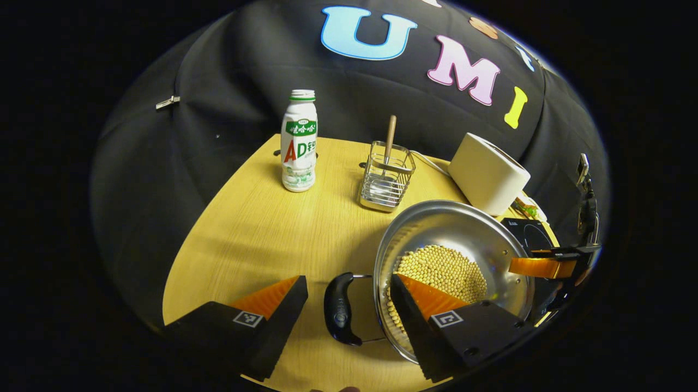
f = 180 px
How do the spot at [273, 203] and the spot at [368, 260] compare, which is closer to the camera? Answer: spot at [368, 260]
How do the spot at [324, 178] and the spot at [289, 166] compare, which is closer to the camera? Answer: spot at [289, 166]
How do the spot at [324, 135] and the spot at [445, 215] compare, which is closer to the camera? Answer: spot at [445, 215]
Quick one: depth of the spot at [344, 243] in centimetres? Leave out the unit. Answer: 23.7
